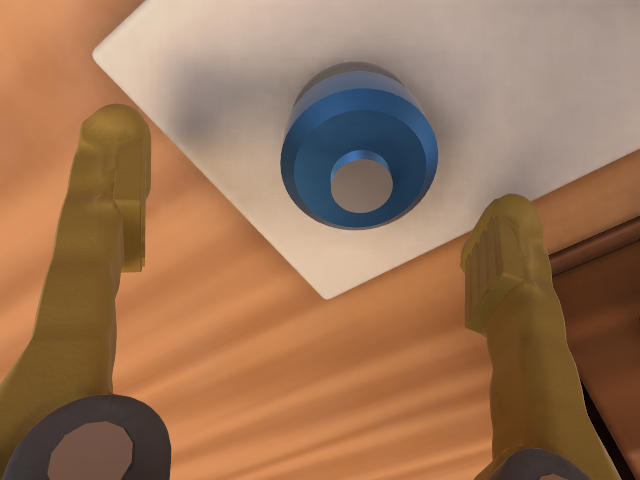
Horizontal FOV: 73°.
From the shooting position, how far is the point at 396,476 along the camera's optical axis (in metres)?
0.325

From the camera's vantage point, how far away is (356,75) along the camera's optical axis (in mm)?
116

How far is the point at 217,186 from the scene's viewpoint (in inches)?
6.26

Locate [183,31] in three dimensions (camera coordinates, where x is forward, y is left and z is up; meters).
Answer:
(0.127, 0.040, 0.061)

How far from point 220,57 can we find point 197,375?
7.18 inches

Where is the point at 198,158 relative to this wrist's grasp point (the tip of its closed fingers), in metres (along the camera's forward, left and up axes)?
(0.017, 0.043, 0.013)

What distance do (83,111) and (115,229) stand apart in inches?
3.51

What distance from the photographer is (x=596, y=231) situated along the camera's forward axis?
0.186m

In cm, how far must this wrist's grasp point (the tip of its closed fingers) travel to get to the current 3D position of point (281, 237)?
4.4

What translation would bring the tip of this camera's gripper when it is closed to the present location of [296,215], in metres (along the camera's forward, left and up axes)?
(0.031, 0.010, -0.006)

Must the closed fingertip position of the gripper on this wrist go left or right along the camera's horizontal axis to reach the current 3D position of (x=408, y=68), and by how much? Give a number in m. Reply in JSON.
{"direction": "right", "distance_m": 0.027}

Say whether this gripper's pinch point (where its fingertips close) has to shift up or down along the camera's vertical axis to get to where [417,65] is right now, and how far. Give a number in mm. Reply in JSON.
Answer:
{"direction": "up", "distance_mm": 38}

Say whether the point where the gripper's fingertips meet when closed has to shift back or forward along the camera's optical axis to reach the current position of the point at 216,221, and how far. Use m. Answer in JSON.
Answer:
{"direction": "forward", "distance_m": 0.048}

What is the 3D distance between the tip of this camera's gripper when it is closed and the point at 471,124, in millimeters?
56

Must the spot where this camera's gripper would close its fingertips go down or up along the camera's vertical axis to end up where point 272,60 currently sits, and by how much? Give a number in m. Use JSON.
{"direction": "up", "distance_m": 0.039}

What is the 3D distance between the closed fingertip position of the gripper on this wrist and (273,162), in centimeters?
2.7

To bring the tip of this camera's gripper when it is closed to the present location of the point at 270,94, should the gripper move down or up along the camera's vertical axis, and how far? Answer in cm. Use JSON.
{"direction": "up", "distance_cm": 3.1}

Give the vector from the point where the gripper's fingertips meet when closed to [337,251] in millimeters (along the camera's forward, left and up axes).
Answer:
(42, -7, -20)

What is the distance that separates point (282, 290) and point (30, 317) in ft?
0.427

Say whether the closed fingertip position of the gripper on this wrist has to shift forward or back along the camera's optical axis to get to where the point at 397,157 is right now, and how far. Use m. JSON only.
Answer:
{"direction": "back", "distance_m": 0.020}
